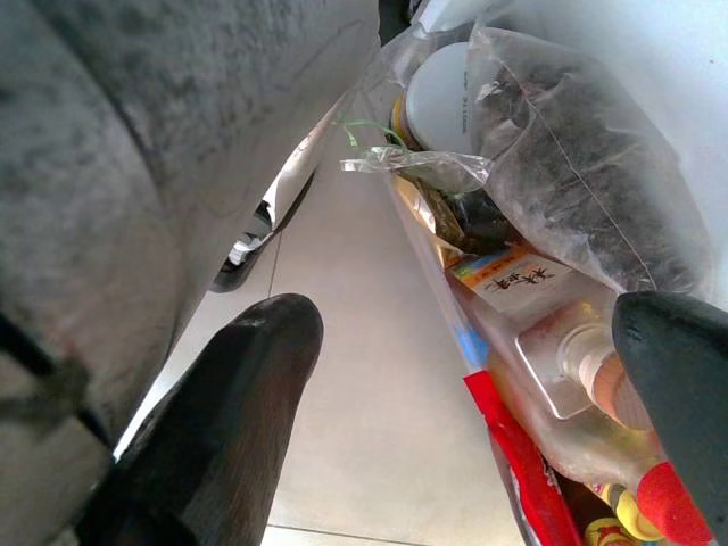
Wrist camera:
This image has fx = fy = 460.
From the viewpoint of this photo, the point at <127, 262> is 68 mm away.
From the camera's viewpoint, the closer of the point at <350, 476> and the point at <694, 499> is the point at <694, 499>.
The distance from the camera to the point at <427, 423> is 607 mm.
